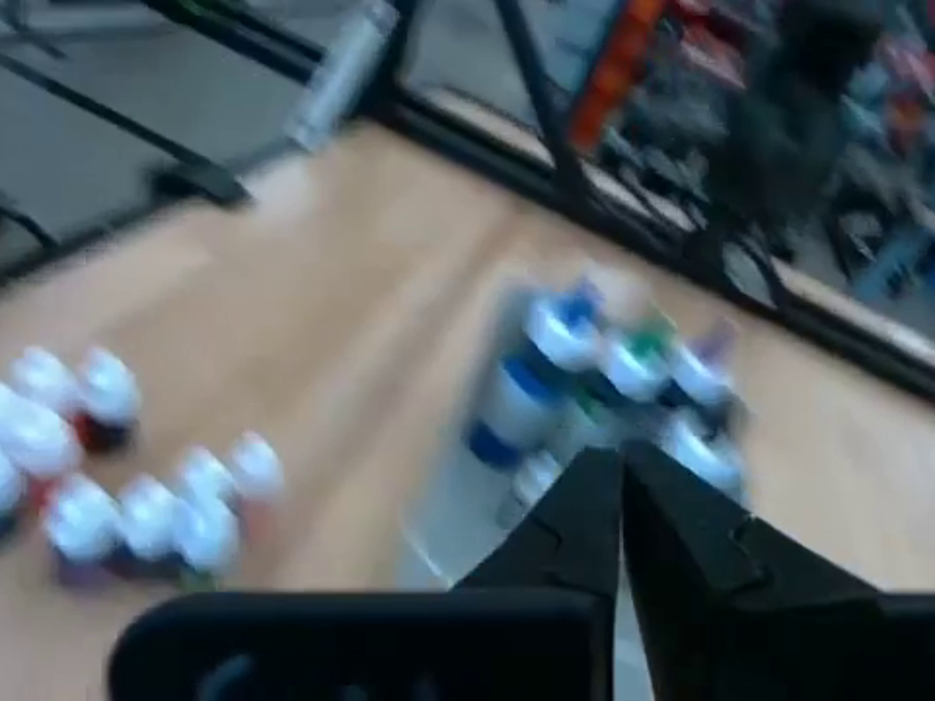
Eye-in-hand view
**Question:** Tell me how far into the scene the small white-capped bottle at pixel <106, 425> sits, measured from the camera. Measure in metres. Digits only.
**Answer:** 0.248

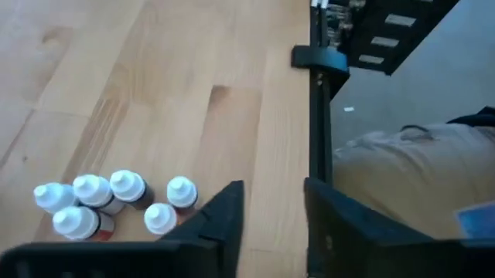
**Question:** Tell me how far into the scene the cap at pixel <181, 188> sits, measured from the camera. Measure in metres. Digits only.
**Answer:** 0.144

